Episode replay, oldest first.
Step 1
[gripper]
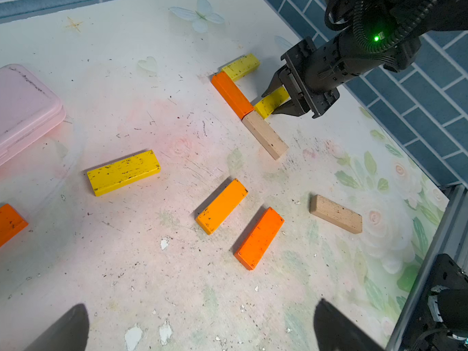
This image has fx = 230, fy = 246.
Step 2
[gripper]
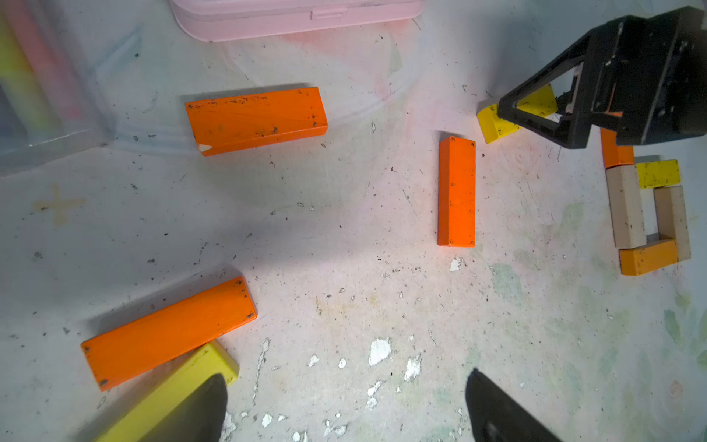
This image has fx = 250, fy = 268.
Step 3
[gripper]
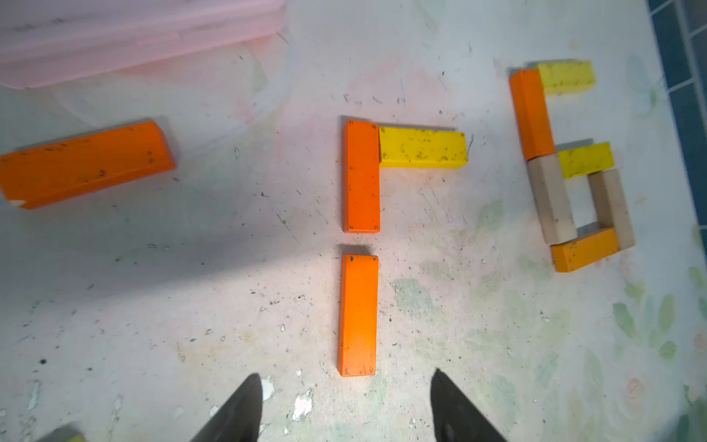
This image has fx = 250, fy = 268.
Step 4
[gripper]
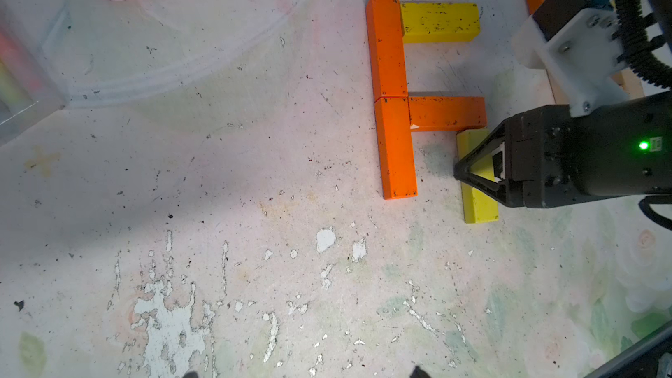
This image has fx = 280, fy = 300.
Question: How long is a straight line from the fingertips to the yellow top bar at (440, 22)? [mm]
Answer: The yellow top bar at (440, 22) sits 321 mm from the gripper's fingertips.

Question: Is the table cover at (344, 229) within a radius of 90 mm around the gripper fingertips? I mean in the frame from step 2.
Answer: no

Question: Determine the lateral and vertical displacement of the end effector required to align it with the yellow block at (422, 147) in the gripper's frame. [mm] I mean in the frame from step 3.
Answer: To center the yellow block at (422, 147) on the tool axis, the gripper moves 69 mm right and 55 mm up.

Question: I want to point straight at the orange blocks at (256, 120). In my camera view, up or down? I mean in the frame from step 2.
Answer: For pointing at the orange blocks at (256, 120), the required shift in the wrist image is up.

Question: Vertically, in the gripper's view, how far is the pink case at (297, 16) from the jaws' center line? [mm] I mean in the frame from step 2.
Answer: The vertical component of the pink case at (297, 16)'s offset from the gripper axis, in the wrist image, is 138 mm up.

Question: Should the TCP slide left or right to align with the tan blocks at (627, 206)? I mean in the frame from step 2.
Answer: With respect to the fingers, the tan blocks at (627, 206) are located on the right.

